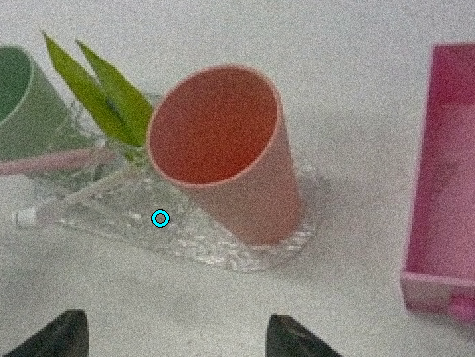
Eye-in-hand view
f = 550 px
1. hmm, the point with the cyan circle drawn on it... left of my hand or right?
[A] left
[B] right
A
